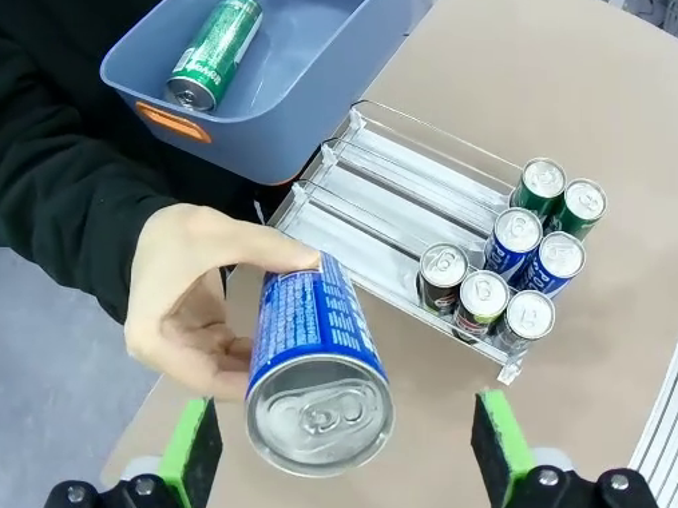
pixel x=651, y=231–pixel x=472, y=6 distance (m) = 0.523
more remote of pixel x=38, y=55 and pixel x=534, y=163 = pixel x=534, y=163
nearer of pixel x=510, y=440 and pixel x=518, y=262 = pixel x=510, y=440
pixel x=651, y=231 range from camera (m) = 0.602
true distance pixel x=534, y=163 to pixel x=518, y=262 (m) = 0.117
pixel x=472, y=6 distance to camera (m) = 0.801
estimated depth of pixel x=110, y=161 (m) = 0.348
